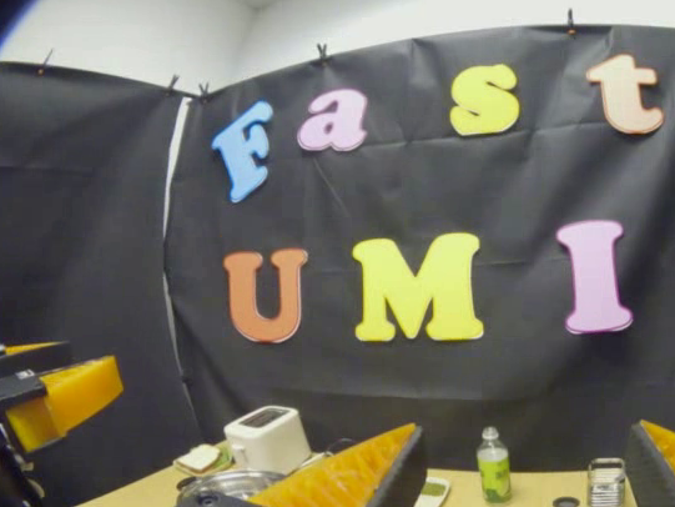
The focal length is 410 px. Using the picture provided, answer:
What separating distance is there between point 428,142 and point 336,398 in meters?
0.852

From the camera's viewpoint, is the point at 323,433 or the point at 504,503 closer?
the point at 504,503

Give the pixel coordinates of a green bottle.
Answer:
(494,467)

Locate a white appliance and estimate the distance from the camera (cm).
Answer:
(268, 438), 87.3 cm

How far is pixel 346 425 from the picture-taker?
3.452ft

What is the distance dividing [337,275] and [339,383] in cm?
33.9

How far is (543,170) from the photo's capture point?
2.933 feet

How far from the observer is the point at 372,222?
44.35 inches

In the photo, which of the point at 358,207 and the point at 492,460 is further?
the point at 358,207

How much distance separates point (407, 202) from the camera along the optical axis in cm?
108.4

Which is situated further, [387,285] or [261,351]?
[261,351]

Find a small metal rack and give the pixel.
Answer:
(607, 485)

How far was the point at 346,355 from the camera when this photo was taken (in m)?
1.081

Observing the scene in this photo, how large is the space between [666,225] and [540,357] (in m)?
0.492

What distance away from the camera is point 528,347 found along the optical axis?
0.848 meters

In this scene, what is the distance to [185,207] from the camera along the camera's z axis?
1498 mm

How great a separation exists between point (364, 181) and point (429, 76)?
42.1 cm

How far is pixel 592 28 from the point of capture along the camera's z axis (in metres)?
0.881

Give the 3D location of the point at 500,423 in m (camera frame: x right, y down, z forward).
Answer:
(0.375, 0.491, 0.858)

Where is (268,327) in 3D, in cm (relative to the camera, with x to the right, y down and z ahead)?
(-22.2, 24.2, 120.1)
